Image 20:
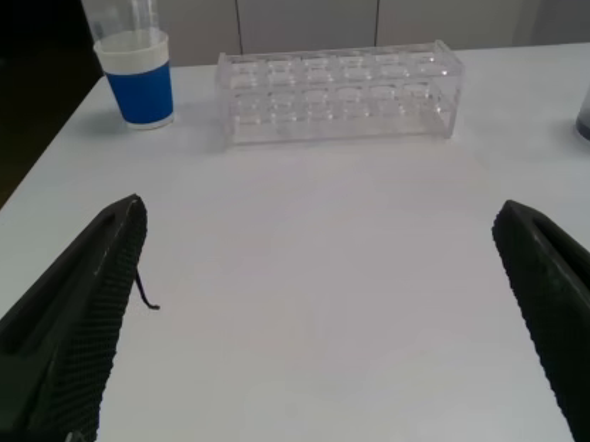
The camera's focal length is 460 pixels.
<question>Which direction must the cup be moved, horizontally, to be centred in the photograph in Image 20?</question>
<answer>Right.</answer>
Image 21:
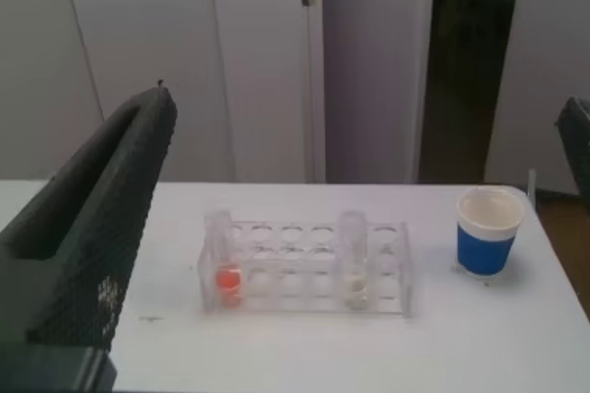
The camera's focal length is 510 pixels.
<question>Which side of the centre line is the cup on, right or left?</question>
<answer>Right.</answer>
